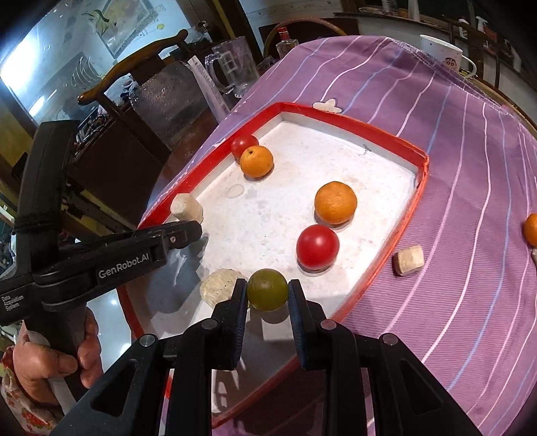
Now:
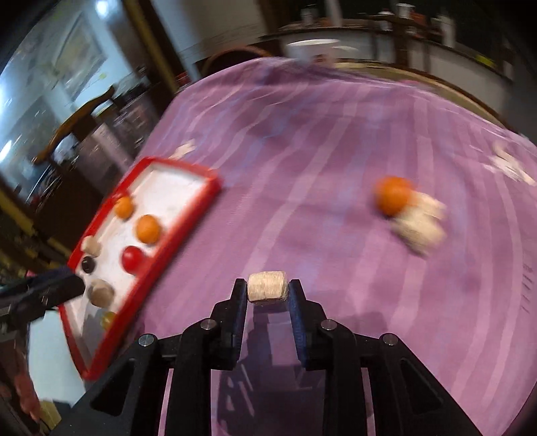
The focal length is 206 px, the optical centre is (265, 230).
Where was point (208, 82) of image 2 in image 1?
[335, 43]
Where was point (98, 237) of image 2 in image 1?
[195, 195]
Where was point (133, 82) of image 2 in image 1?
[195, 36]
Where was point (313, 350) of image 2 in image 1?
on the gripper
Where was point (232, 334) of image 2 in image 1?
on the gripper
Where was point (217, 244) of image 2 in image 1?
[433, 241]
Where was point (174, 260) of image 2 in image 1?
hidden
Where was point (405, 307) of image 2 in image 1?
out of view
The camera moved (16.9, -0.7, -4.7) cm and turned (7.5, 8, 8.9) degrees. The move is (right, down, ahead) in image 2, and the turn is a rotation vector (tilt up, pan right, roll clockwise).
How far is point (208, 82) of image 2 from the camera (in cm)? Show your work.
Same point in image 1: (335, 43)
Lens distortion: too large to triangulate
Depth by eye ≈ 35.9 cm
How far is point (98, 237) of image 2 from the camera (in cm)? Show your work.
Same point in image 1: (195, 195)
Lens distortion: too large to triangulate
Depth by eye ≈ 26.8 cm
